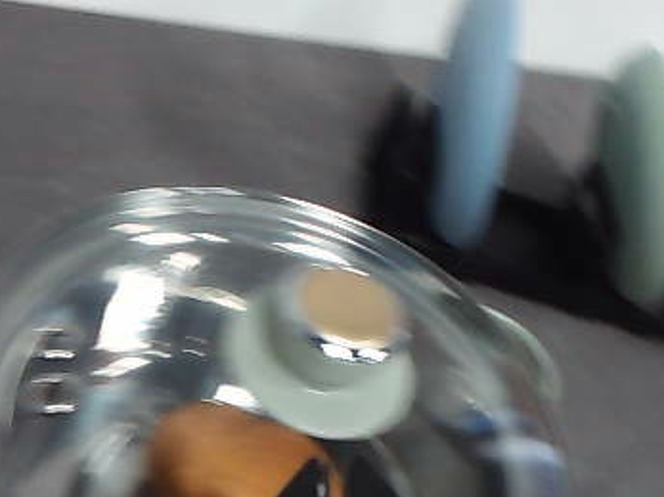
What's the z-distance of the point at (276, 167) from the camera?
~695 millimeters.

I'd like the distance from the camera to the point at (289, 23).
~851 millimeters.

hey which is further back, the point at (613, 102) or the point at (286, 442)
The point at (613, 102).

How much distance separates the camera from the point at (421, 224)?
~651 millimeters.

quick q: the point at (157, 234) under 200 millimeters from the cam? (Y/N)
N.

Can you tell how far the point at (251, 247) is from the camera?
~420 millimeters.

